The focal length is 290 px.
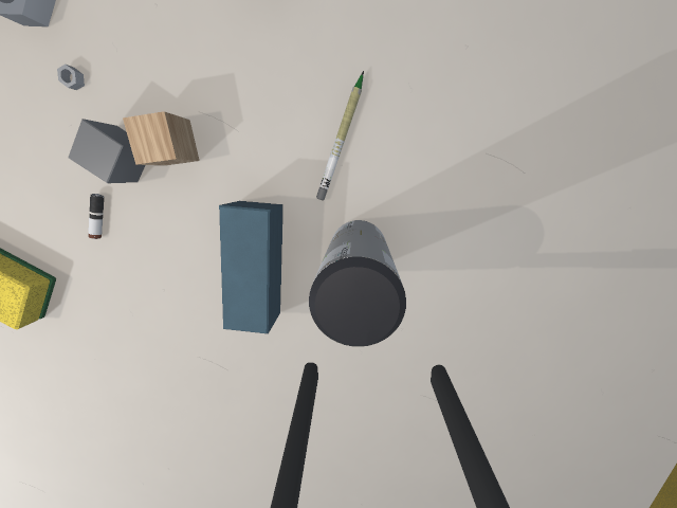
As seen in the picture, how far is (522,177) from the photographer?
25.4 cm

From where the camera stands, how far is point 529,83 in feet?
0.770

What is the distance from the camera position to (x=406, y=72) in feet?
0.784

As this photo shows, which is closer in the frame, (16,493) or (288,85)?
(288,85)

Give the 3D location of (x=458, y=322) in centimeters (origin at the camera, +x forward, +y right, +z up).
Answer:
(29.5, 12.3, -7.0)

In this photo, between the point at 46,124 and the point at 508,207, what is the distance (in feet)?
1.439

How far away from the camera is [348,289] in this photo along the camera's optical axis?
0.150 metres

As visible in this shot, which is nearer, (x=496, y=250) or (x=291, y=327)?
(x=496, y=250)

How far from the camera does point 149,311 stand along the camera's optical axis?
0.318m

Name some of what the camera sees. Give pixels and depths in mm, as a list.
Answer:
- block (251, 265): 247 mm
- pen (340, 139): 249 mm
- nut (66, 79): 256 mm
- battery (95, 216): 283 mm
- cube (161, 139): 233 mm
- can (358, 288): 150 mm

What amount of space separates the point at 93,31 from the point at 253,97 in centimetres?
14.7

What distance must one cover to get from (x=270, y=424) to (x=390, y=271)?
0.988ft

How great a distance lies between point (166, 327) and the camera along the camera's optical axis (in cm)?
32.2

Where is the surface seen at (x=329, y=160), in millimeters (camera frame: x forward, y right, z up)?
(255, -8, 83)

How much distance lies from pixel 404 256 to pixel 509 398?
20.1 centimetres

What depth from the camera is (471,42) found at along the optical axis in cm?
23.0

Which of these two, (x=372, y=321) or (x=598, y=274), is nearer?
(x=372, y=321)

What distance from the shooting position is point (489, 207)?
0.263 m
